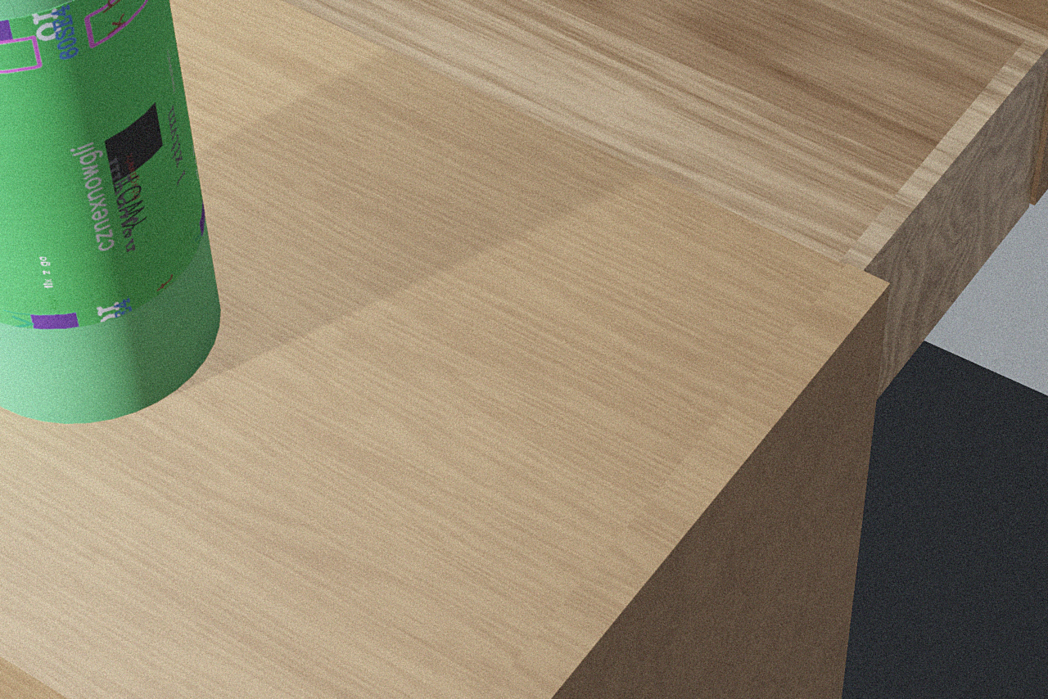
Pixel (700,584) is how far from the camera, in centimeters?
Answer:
73.8
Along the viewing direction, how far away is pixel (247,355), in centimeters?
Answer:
75.5
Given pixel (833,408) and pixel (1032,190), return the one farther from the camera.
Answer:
pixel (1032,190)
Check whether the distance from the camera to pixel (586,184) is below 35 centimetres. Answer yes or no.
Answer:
No
